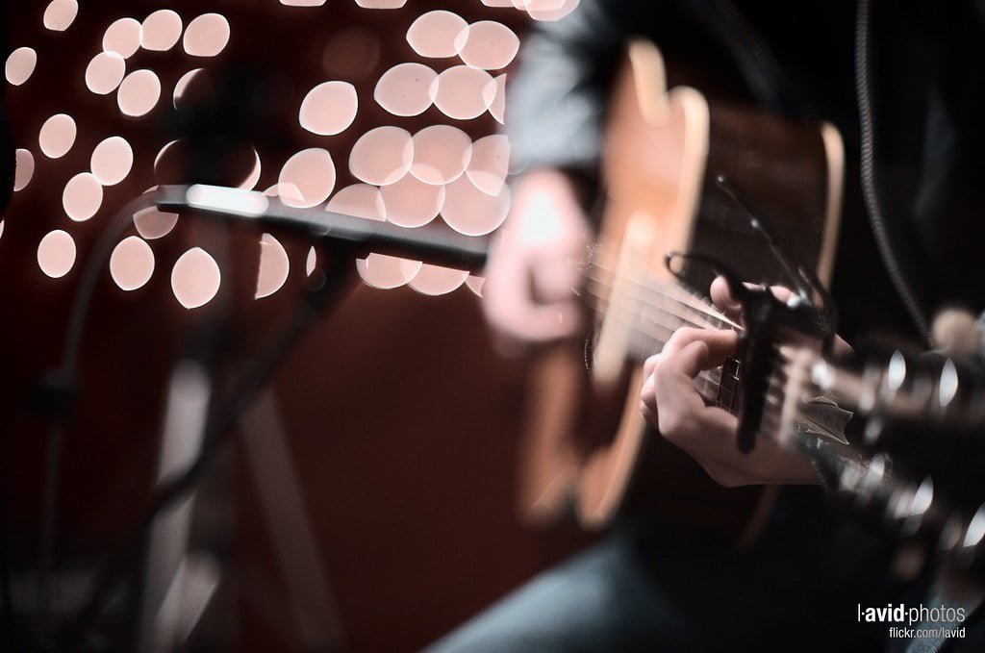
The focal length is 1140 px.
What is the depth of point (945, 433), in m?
0.576
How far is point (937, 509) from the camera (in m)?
0.589
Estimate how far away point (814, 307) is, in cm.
59.9
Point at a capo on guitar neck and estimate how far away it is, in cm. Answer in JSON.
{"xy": [766, 317], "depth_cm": 59.4}
